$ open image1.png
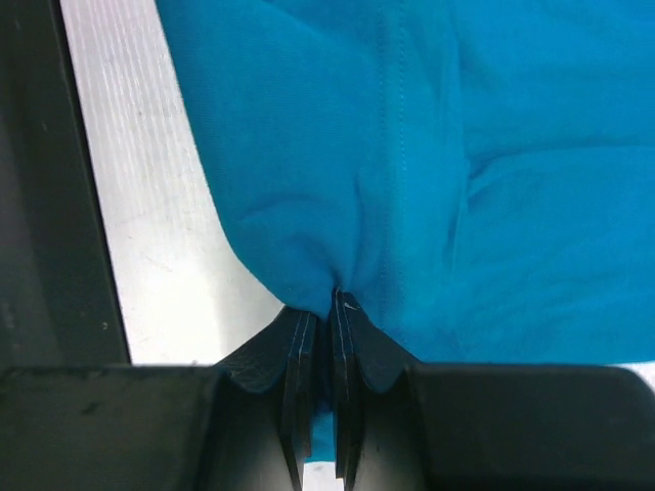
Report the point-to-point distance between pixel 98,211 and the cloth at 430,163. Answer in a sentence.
That's roughly 0.153 m.
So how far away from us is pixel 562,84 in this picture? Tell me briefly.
Estimated at 0.152 m.
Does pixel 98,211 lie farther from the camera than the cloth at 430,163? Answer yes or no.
yes
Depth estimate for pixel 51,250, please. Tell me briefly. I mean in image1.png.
Roughly 0.198 m.
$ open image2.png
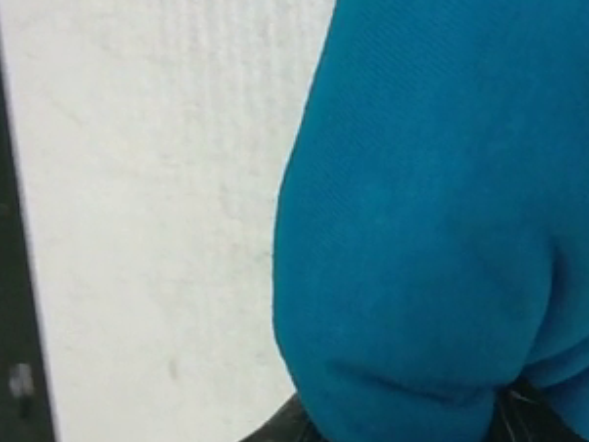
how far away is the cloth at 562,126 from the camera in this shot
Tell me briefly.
0.088 m from the camera.
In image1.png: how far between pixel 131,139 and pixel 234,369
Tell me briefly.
Approximately 0.145 m.
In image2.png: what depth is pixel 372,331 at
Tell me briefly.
About 0.096 m.
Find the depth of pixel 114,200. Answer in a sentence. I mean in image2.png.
The camera is 0.219 m from pixel 114,200.
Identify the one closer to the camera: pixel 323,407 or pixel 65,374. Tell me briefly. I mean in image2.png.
Closer: pixel 323,407
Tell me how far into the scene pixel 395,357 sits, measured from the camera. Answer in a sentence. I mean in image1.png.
The camera is 0.084 m from pixel 395,357.
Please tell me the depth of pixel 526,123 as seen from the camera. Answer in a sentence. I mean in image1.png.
It's roughly 0.155 m from the lens.
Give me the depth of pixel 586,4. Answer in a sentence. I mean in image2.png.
The depth is 0.085 m.
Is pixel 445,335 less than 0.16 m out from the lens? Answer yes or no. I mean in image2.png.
yes
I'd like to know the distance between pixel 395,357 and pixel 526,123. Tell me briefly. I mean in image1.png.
Just about 0.119 m.
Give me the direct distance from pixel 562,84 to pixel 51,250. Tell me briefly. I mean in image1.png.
Estimated: 0.239 m.
